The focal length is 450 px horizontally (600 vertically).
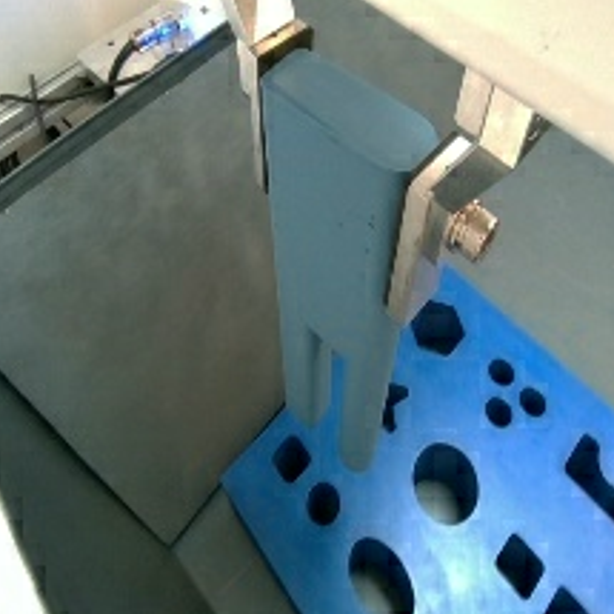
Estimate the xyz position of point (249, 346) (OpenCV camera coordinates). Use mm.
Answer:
(-47, 25, 367)

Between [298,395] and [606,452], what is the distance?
0.223 metres

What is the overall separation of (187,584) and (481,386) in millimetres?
240

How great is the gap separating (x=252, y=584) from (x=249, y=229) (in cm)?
20.4

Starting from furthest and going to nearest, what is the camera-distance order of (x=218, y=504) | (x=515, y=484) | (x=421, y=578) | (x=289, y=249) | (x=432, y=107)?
1. (x=432, y=107)
2. (x=218, y=504)
3. (x=515, y=484)
4. (x=421, y=578)
5. (x=289, y=249)

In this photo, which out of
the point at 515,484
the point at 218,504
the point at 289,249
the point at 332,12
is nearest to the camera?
the point at 289,249

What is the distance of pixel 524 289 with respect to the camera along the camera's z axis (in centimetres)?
43.2

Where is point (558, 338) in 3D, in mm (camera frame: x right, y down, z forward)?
(230, 21, 403)

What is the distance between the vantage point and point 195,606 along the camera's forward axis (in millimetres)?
300

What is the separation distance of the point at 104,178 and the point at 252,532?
0.680ft

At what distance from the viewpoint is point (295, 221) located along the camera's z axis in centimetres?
15.9

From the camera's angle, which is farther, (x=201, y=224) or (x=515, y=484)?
(x=201, y=224)

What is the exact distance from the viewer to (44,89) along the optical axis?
2.254 ft

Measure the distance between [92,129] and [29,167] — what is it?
46 mm

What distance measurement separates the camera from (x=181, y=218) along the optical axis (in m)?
0.338

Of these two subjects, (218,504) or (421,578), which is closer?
(421,578)

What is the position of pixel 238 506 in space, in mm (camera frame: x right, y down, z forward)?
(-46, 101, 299)

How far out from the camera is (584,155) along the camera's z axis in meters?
0.520

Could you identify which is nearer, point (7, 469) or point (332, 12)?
point (7, 469)

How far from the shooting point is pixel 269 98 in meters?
0.132

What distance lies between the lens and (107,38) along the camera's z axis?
710 millimetres

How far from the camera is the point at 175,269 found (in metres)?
0.336

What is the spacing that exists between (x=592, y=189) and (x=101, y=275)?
19.66 inches
